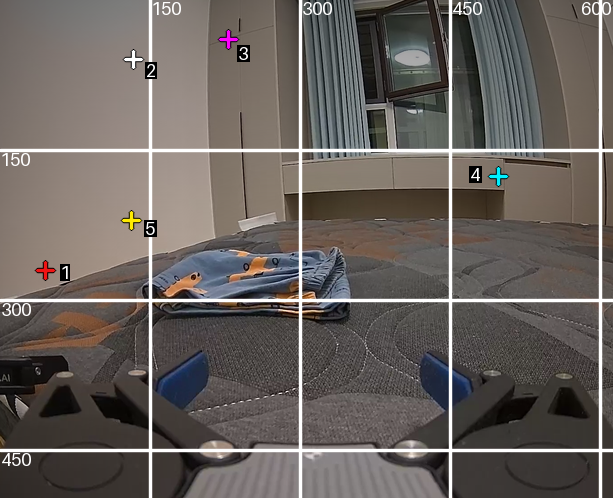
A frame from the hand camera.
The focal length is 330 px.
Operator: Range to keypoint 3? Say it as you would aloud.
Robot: Two hundred centimetres.
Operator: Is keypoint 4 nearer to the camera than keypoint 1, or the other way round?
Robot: Keypoint 1.
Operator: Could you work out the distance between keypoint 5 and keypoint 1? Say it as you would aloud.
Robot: Fifty-seven centimetres.
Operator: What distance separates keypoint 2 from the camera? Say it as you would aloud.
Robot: One hundred forty-six centimetres.
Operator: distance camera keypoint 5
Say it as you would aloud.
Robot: One hundred fifty-eight centimetres.
